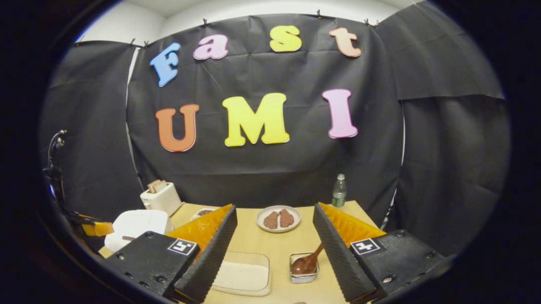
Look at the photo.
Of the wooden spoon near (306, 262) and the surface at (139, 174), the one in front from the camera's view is the wooden spoon near (306, 262).
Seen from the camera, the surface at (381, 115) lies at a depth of 784 millimeters.
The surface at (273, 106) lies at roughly 841 millimeters from the camera.
